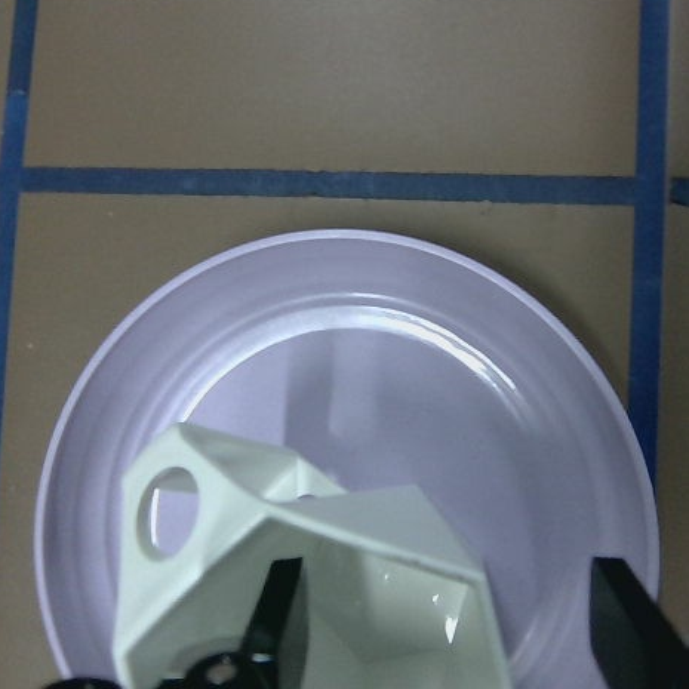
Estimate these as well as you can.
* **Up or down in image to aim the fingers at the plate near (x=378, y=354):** Up.
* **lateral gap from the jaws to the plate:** Left by 0.020 m.
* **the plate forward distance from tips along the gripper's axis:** 0.082 m.
